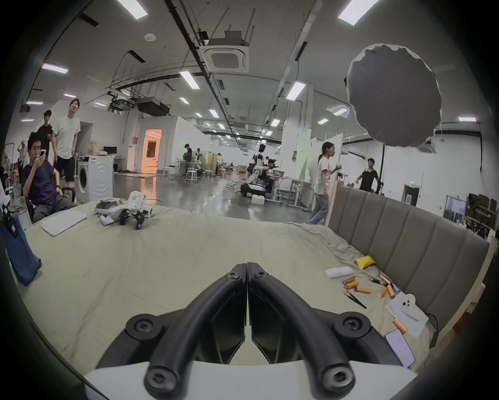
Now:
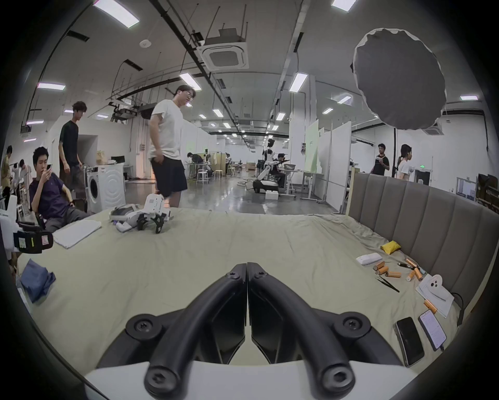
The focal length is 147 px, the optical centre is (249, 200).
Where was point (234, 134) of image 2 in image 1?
[228, 136]
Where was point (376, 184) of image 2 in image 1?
[357, 198]
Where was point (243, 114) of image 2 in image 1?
[239, 117]
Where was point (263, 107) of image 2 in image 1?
[259, 112]
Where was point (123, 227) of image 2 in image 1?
[106, 220]
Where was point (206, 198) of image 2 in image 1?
[193, 198]
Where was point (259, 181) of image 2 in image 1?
[247, 185]
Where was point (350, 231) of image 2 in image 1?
[325, 242]
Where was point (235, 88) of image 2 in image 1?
[234, 90]
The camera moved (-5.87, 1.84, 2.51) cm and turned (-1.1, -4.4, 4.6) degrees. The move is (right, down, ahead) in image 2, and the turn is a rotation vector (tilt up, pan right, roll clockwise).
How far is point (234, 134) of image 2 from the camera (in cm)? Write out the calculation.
Match in image 1: (228, 136)
Lens distortion: small
With the camera's turn undone = (228, 136) rotated by (1.1, 4.4, -4.6) degrees = (234, 135)
Parallax in y = 135 - 134 = 1 px, too small to triangulate
Depth by eye ≈ 666.9 cm
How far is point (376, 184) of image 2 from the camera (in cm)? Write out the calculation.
Match in image 1: (357, 198)
Lens distortion: too large to triangulate
Depth by eye ≈ 69.4 cm
